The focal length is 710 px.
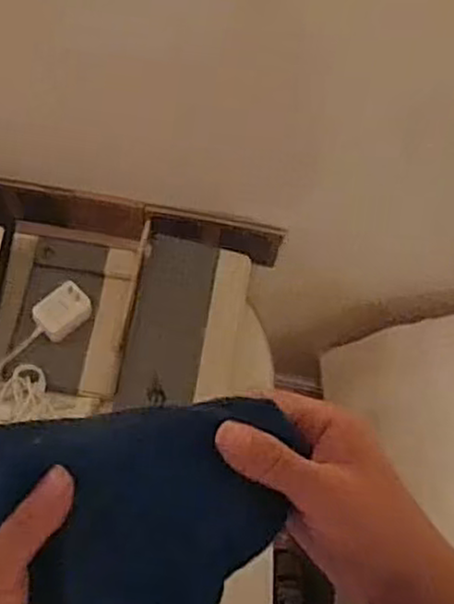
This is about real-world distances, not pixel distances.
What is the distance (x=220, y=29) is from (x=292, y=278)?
384 millimetres

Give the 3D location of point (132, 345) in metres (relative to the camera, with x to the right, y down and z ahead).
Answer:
(-0.107, 0.048, 0.787)

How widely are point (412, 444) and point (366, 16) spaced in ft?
1.81

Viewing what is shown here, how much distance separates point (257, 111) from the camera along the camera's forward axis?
1.04 metres

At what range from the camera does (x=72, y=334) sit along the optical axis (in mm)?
783

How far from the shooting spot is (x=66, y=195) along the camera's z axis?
82.6 centimetres

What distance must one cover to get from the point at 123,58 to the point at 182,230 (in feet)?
1.08

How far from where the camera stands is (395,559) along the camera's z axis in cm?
33.2

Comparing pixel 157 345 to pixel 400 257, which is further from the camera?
pixel 400 257

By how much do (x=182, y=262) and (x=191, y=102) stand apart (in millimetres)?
331

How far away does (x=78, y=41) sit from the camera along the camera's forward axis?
0.97 m

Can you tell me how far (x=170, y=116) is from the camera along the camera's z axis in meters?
1.05

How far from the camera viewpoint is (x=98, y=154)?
106.7 cm

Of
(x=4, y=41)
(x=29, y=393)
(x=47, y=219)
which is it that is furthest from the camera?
(x=4, y=41)

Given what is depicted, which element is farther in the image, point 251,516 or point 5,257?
point 5,257

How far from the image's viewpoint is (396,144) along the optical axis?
38.62 inches

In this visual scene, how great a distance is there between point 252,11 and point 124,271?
42.8 cm

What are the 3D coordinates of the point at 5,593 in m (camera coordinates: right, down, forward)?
(-0.097, 0.127, 0.309)

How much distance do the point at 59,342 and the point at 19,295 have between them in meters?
0.08

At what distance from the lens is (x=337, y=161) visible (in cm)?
102.8

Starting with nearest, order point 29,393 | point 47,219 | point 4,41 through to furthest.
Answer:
1. point 29,393
2. point 47,219
3. point 4,41

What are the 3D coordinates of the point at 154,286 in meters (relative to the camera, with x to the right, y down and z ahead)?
(-0.086, -0.019, 0.819)

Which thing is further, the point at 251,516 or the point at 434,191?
the point at 434,191
